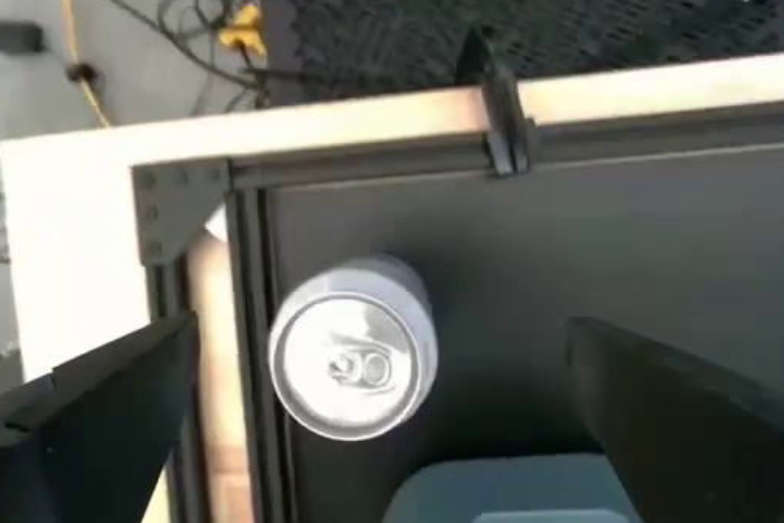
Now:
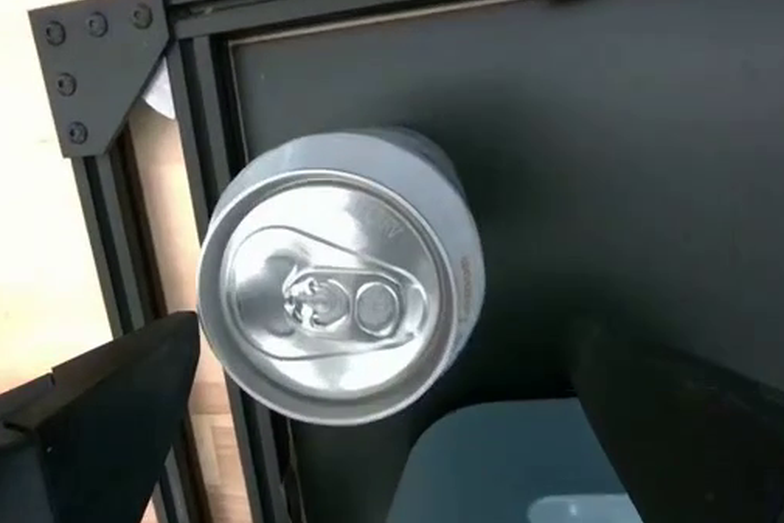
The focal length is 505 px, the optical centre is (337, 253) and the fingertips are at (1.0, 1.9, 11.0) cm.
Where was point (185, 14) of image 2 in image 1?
[242, 173]
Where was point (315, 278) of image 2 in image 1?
[341, 352]
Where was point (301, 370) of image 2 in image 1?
[327, 406]
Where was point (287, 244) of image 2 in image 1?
[325, 332]
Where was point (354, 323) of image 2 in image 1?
[362, 378]
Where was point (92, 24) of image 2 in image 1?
[175, 177]
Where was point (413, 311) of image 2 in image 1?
[397, 372]
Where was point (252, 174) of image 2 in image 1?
[306, 292]
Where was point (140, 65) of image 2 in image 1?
[206, 205]
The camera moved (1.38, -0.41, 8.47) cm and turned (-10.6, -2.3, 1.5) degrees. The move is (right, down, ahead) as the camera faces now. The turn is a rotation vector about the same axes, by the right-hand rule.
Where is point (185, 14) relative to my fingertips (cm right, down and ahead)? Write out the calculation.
In image 1: (242, 173)
Lens distortion: small
Without the rotation = (242, 173) rotated by (10.6, 2.3, -1.5) degrees = (255, 77)
Disparity in x = 255 - 185 = 70 px
Pixels from centre = 255 - 337 = -82 px
Depth = (focal length · move right - pixels from centre · move ahead) / disparity = (505 · 1.38 - (-82) · 8.47) / 70 = (696.9 - (-694.54)) / 70 = 1391.44 / 70 = 19.9 cm
Right of the camera = (x - centre x) · depth / focal length = (185 - 337) · 19.9 / 505 = -6.0 cm
Down from the camera = (y - centre y) · depth / focal length = (14 - 253) · 19.9 / 505 = -9.4 cm
Offset = (right, down, depth) - fingertips = (-6.0, -9.4, 19.9) - (1.0, 1.9, 11.0) = (-7.0, -11.3, 8.9) cm
Would the fingertips close on that exact spot? no
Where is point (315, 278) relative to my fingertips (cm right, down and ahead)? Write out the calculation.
In image 1: (341, 352)
Lens distortion: small
Without the rotation = (341, 352) rotated by (10.6, 2.3, -1.5) degrees = (362, 257)
Disparity in x = 362 - 315 = 47 px
Pixels from centre = 362 - 337 = 25 px
Depth = (focal length · move right - pixels from centre · move ahead) / disparity = (505 · 1.38 - 25 · 8.47) / 47 = (696.9 - 211.75) / 47 = 485.15 / 47 = 10.3 cm
Right of the camera = (x - centre x) · depth / focal length = (315 - 337) · 10.3 / 505 = -0.4 cm
Down from the camera = (y - centre y) · depth / focal length = (278 - 253) · 10.3 / 505 = 0.5 cm
Offset = (right, down, depth) - fingertips = (-0.4, 0.5, 10.3) - (1.0, 1.9, 11.0) = (-1.4, -1.4, -0.7) cm
Would the fingertips close on that exact spot? maybe
